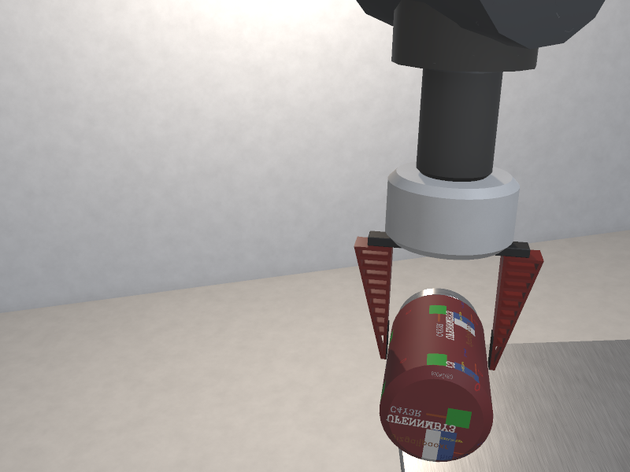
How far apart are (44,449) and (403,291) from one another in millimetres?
1494

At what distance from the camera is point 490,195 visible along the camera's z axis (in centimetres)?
41.0

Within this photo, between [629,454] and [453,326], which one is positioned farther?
[629,454]

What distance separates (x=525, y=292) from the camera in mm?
452

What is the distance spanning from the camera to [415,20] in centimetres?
38.9

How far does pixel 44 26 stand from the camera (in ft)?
8.454

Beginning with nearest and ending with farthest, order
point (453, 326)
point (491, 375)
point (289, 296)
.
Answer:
1. point (453, 326)
2. point (491, 375)
3. point (289, 296)

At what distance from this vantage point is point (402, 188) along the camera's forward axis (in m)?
0.424

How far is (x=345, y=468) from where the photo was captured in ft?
6.690

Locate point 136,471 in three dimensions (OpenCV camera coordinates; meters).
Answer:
(-0.523, 0.692, 2.078)

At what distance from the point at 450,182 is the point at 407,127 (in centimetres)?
260.3

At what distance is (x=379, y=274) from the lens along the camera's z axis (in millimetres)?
471

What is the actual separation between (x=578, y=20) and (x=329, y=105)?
2535 millimetres

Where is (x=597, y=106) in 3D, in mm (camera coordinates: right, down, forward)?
(1228, -563, 3081)

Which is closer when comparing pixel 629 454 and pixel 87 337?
pixel 629 454

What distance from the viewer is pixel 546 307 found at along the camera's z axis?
109.38 inches

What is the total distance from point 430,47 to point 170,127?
2.520m

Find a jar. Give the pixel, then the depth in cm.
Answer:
[436,378], 42.0 cm
